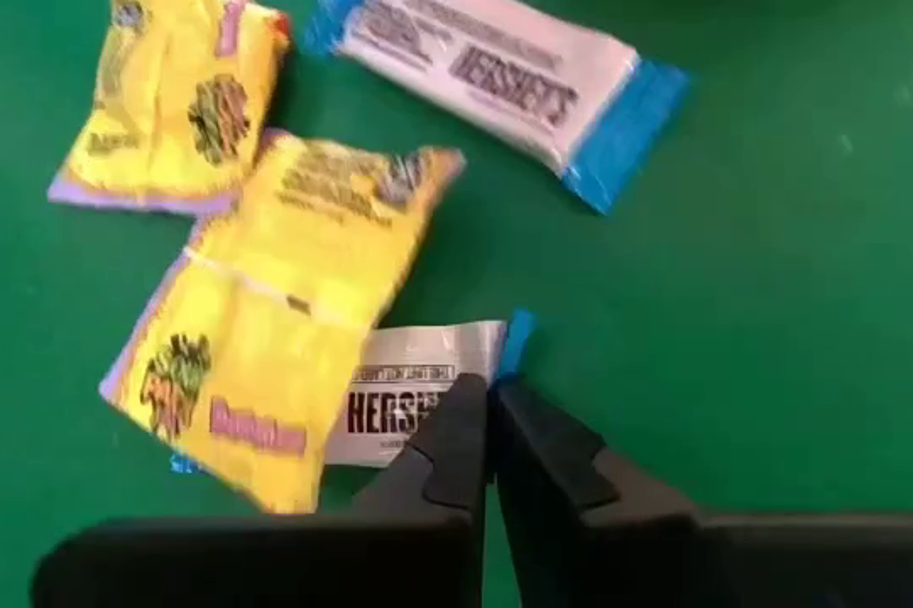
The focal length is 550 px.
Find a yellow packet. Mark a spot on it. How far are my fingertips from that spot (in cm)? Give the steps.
Where the fingertips would meet: pixel (496, 397), depth ≈ 10.9 cm
Yellow packet: pixel (232, 372), depth ≈ 11.8 cm
Ahead = object depth − fingertip depth = 11.8 − 10.9 = 0.9 cm
Right of the fingertips ≈ -5.6 cm
Down from the fingertips ≈ -0.4 cm
Straight-line distance = √(ahead² + right² + down²) = √(0.9² + (-5.6)² + (-0.4)²) = 5.7 cm
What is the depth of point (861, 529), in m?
0.034
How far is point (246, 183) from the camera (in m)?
0.133
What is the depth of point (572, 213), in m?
0.118
